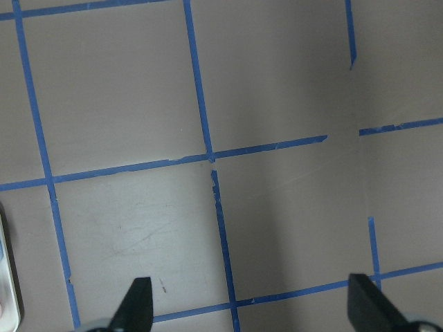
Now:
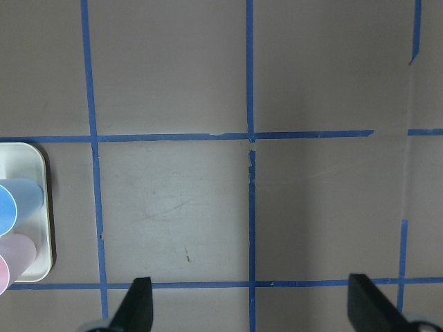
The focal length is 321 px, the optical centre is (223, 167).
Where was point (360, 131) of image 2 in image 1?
[314, 137]
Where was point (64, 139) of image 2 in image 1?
[17, 185]
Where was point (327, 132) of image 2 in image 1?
[283, 143]
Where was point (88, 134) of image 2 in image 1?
[43, 177]
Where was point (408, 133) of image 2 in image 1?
[360, 134]
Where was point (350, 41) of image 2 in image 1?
[292, 54]
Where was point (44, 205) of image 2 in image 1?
[4, 258]
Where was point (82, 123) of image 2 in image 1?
[34, 166]
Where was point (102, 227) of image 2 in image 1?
[70, 270]
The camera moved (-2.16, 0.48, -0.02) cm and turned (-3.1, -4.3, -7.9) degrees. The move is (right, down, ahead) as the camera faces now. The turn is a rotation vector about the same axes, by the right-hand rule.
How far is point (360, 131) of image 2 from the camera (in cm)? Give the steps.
In image 1: (314, 137)
Lens distortion: small
Without the rotation = (314, 137) rotated by (3.1, 4.3, 7.9) degrees = (346, 133)
Parallax in x = 346 - 360 = -14 px
Pixels from centre = 346 - 223 = 123 px
Depth = (focal length × move right - pixels from centre × move ahead) / parallax = (321 × (-2.16) - 123 × (-0.02)) / (-14) = (-693.36 - (-2.46)) / (-14) = -690.9 / (-14) = 49.4 cm
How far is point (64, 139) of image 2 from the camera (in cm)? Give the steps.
In image 1: (17, 185)
Lens distortion: small
Without the rotation = (17, 185) rotated by (3.1, 4.3, 7.9) degrees = (50, 142)
Parallax in x = 50 - 64 = -14 px
Pixels from centre = 50 - 223 = -173 px
Depth = (focal length × move right - pixels from centre × move ahead) / parallax = (321 × (-2.16) - (-173) × (-0.02)) / (-14) = (-693.36 - 3.46) / (-14) = -696.82 / (-14) = 49.8 cm
